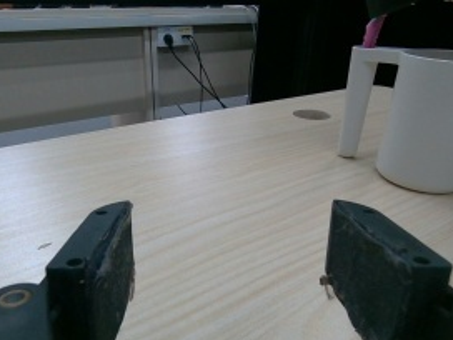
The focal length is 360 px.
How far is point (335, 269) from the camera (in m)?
0.10
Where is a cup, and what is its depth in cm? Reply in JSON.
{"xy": [447, 117], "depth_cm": 25.0}
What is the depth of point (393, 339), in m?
0.07
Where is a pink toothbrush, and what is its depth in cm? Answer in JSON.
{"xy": [373, 30], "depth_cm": 29.4}
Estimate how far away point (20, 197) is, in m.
0.27
